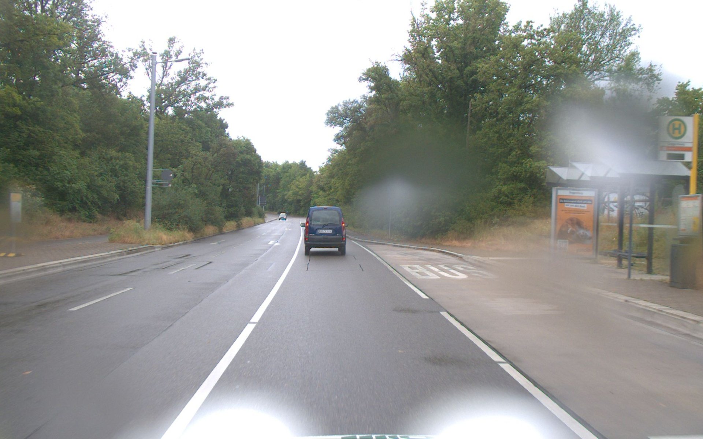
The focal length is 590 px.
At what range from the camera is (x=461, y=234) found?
101 ft

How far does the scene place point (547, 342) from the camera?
7368 millimetres

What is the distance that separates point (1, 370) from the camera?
228 inches

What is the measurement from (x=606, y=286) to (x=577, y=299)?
0.90m

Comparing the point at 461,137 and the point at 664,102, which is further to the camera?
the point at 664,102

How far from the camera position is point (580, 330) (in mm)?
8022

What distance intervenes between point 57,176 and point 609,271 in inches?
1203

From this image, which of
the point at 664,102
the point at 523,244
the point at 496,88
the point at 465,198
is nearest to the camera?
the point at 523,244

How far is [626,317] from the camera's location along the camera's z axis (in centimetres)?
911

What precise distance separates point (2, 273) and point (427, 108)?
24371 mm

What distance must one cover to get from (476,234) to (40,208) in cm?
2244

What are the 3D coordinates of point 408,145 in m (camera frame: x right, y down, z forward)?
(3.23, -4.25, 37.37)

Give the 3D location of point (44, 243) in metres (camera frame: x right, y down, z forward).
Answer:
(-13.02, 1.07, 24.62)

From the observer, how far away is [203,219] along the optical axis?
119 feet

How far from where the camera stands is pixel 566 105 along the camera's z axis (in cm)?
2949

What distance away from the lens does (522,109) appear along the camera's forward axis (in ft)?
95.2

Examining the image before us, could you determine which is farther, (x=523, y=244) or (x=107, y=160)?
(x=107, y=160)

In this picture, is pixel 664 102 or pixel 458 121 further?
pixel 664 102

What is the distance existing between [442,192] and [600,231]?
12.0 m

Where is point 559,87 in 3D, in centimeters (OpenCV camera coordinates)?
(972, -591, 2845)

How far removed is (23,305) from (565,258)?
51.4 ft

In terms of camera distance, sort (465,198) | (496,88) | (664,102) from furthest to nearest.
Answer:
1. (664,102)
2. (465,198)
3. (496,88)

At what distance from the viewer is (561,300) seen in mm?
10880
